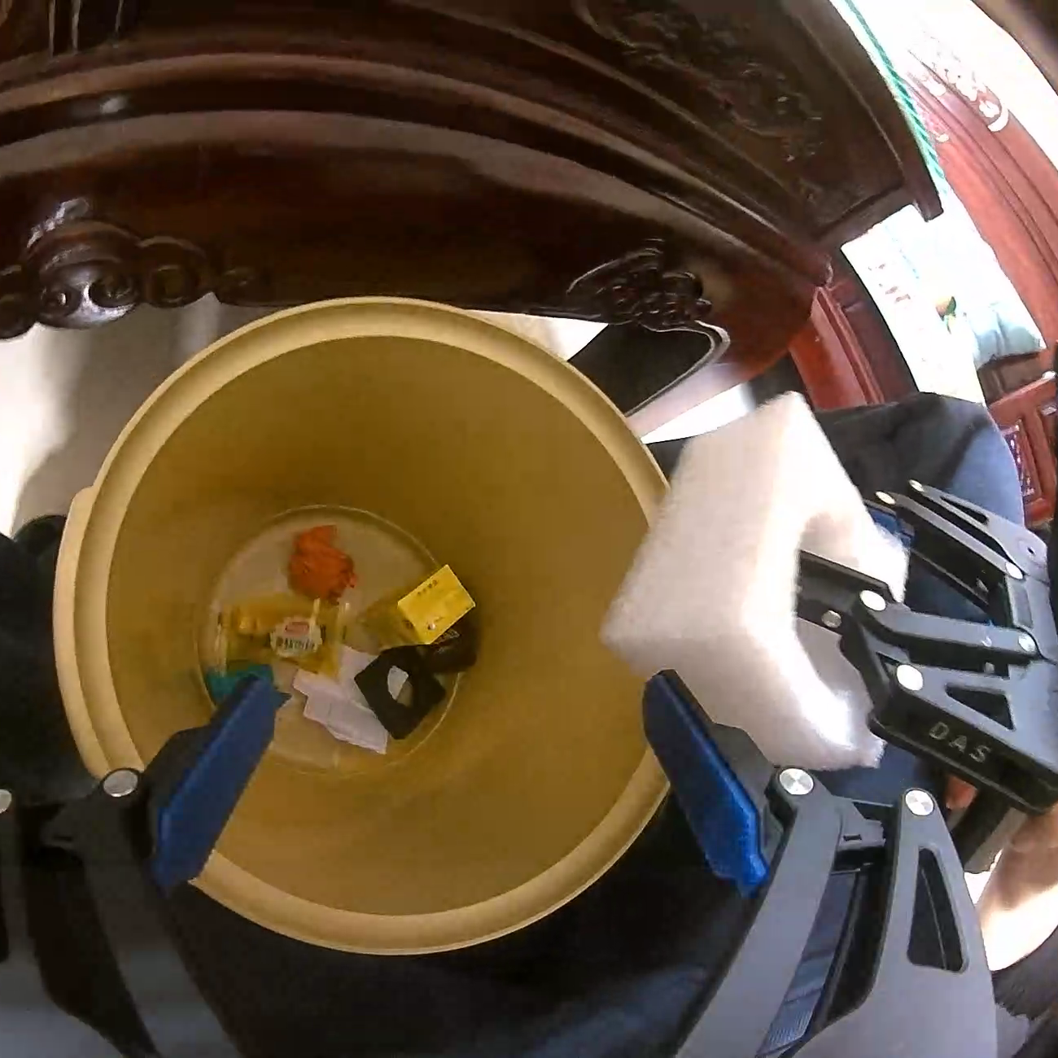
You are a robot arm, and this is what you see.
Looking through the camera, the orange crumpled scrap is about 41.6 cm away.
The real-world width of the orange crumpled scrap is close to 5.7 cm.
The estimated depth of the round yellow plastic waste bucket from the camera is 20.4 cm.
